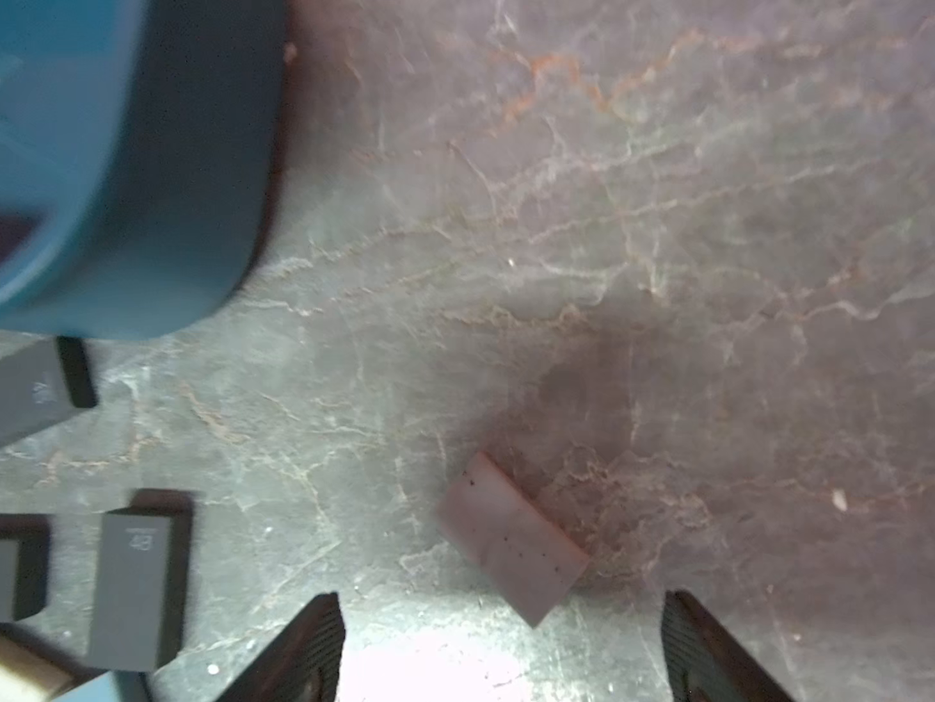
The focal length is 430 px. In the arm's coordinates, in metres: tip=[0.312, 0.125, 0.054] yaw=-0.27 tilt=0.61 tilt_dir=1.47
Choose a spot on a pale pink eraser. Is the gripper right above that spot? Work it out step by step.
Pale pink eraser: at (522, 551)
Going straight down, the gripper lands at: (516, 570)
Gap right in the image ≈ 0.002 m
Gap up in the image ≈ 0.005 m
Image right, in the arm's axes = (cos(yaw), sin(yaw)) = (cos(-0.27), sin(-0.27)) = (0.964, -0.267)
Image up, in the arm's axes = (-sin(yaw), cos(yaw)) = (0.267, 0.964)
Move = gap right × image right + gap up × image up = 0.002 × (0.964, -0.267) + 0.005 × (0.267, 0.964) = (0.003, 0.004) m
New position = tip + move = (0.312, 0.125) + (0.003, 0.004) = (0.315, 0.129) m
Distance to move = √(0.003² + 0.004²) = 0.005 m
Lined up (within 0.02 m)? 0.005 < 0.02, so yes
